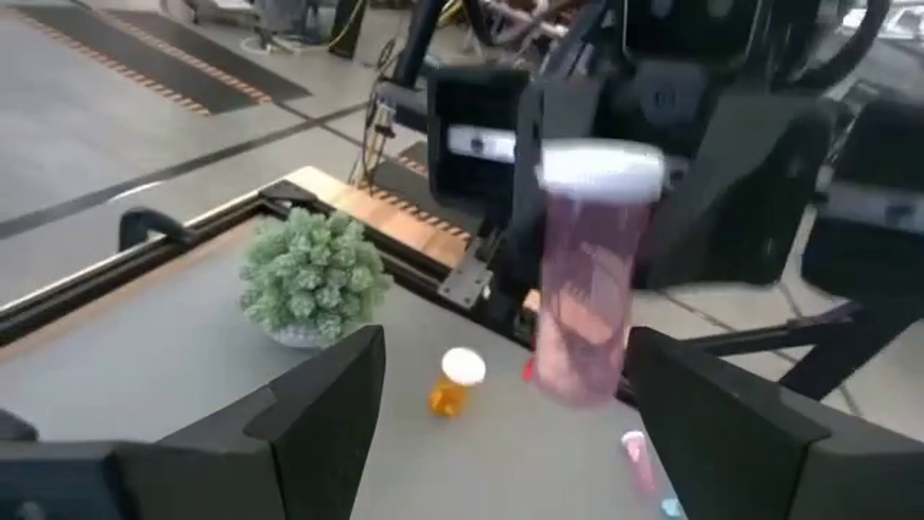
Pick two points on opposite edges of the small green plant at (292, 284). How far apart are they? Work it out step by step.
Real span ≈ 13.9 cm
Endpoints: (241, 310), (373, 244)
Span in the image = √((373 − 241)² + (310 − 244)²) = 148 px
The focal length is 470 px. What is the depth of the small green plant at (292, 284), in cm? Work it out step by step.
Distance from the camera = focal length × real span ÷ span in the image = 470 × 13.9 ÷ 148 = 44.1 cm
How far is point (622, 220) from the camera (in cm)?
9.7
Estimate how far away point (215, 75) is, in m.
2.977
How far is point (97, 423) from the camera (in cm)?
36.8
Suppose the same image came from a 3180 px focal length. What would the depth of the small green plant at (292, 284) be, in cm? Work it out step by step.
Distance from the camera = focal length × real span ÷ span in the image = 3180 × 13.9 ÷ 148 = 298.7 cm
